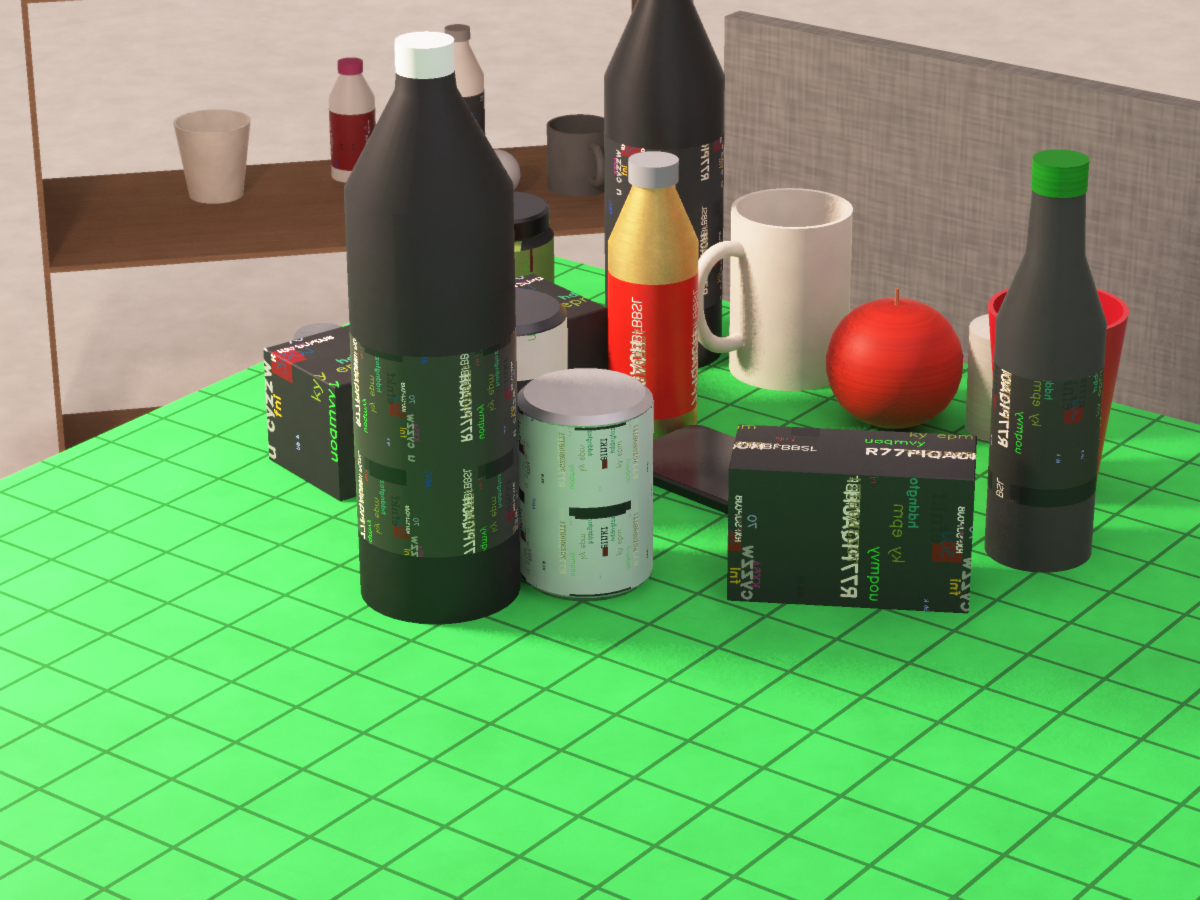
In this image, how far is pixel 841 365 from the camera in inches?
72.42

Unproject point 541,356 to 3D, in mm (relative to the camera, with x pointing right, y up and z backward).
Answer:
(-33, 52, -1707)

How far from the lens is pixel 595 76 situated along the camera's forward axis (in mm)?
5077

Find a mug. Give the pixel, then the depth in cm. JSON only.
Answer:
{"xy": [782, 286], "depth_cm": 189.5}

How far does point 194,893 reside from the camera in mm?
1390

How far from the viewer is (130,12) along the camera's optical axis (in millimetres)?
5445

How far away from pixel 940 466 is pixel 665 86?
37.1 cm

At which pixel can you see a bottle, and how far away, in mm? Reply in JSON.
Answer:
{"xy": [655, 292], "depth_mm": 1811}

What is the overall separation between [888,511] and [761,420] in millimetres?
269

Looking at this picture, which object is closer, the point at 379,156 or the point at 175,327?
the point at 379,156

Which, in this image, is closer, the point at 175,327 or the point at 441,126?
the point at 441,126

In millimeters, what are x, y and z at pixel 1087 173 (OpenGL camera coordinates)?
(259, 147, -1615)

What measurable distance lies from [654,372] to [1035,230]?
0.296 meters

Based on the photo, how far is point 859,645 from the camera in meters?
1.608

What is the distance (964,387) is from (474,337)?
0.462 metres

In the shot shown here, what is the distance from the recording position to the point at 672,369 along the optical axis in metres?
1.834

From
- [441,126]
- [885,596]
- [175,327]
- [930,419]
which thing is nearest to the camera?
[441,126]

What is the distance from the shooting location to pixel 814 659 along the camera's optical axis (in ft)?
5.229

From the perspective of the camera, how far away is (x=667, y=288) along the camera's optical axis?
5.944 ft
